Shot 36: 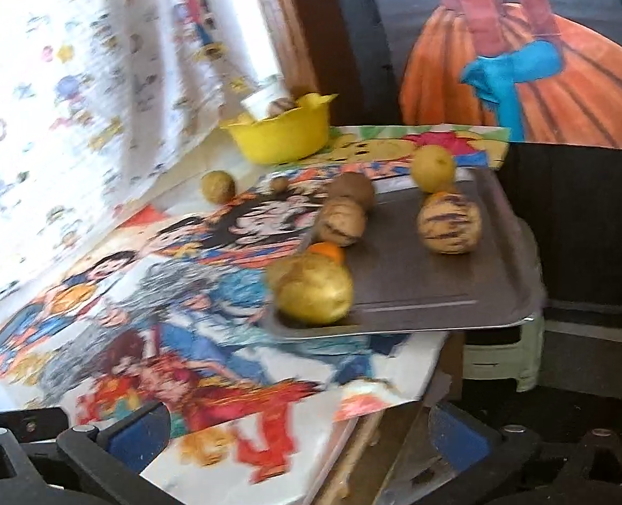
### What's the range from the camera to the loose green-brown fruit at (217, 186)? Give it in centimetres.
~57.8 cm

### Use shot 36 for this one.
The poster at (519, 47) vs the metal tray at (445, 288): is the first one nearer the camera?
no

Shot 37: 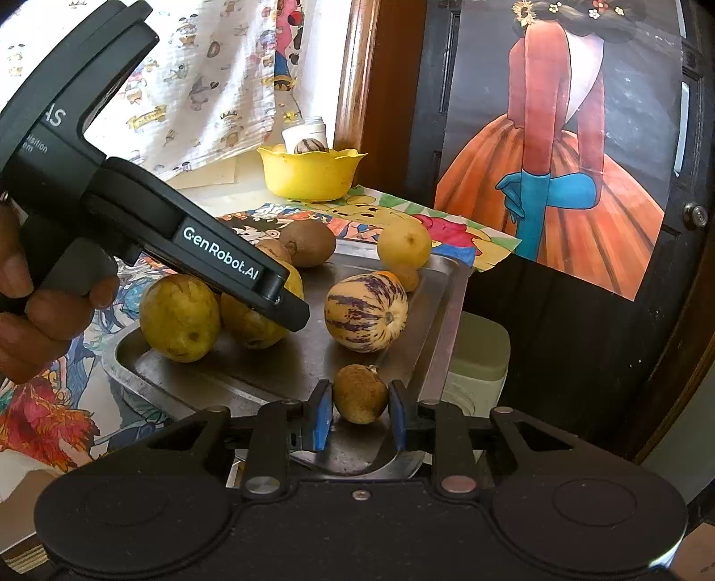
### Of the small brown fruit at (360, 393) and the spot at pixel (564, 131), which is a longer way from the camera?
the spot at pixel (564, 131)

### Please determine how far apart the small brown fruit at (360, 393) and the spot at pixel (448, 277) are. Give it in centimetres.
~22.4 cm

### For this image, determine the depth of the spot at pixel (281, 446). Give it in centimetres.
~6.9 cm

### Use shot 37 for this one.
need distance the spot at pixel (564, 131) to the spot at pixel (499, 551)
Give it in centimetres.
~83.9 cm

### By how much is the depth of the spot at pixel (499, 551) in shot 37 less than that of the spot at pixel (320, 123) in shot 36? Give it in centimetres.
64.6 cm

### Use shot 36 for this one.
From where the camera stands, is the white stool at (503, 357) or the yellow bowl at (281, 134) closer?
the yellow bowl

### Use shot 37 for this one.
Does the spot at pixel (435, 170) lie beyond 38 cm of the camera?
yes

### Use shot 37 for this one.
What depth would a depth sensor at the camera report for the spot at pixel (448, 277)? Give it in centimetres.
~32.8 cm

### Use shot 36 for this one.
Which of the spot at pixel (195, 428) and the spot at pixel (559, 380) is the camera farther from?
the spot at pixel (559, 380)

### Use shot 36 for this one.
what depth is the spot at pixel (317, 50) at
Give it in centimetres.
~80.1 cm

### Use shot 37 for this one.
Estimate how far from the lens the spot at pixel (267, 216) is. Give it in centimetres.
~49.4 cm

